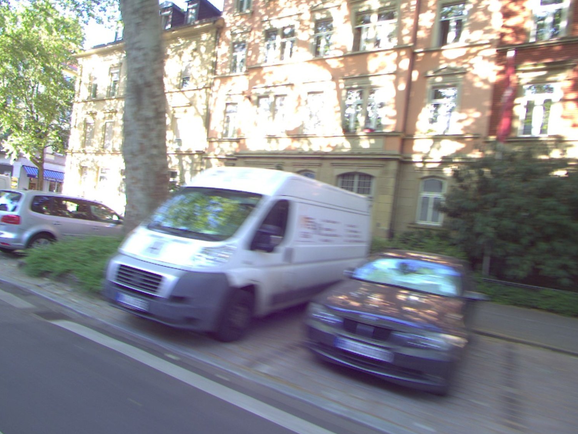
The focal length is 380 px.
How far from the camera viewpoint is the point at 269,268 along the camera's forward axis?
5400 mm

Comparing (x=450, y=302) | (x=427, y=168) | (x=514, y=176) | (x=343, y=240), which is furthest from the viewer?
(x=427, y=168)

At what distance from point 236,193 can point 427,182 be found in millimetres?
12760

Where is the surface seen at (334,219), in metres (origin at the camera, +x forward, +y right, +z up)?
(7.30, 0.87, -0.06)

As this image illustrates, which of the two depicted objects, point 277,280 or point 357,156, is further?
point 357,156

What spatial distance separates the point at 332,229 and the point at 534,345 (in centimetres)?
412

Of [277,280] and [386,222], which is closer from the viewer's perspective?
[277,280]

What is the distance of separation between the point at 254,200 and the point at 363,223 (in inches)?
156

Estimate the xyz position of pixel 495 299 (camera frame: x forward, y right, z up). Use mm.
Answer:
(11020, 5983, -2280)

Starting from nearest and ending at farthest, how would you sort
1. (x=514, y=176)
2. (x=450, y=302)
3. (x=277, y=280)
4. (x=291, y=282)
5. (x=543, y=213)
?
(x=450, y=302) < (x=277, y=280) < (x=291, y=282) < (x=543, y=213) < (x=514, y=176)

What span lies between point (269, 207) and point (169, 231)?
1452 mm

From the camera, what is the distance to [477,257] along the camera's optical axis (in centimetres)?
1454

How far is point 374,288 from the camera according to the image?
16.4 feet

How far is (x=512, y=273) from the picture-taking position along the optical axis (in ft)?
37.3

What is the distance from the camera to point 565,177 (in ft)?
36.4

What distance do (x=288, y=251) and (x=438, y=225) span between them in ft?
38.0

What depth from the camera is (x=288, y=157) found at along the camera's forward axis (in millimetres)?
18425

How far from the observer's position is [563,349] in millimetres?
6752

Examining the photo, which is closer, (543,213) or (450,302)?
(450,302)

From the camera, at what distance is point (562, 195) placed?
10.3 meters

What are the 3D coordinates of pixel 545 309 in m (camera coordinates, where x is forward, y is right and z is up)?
(10.47, 7.02, -2.45)

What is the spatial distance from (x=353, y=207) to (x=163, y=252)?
4.57 meters

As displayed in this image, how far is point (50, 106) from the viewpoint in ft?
101
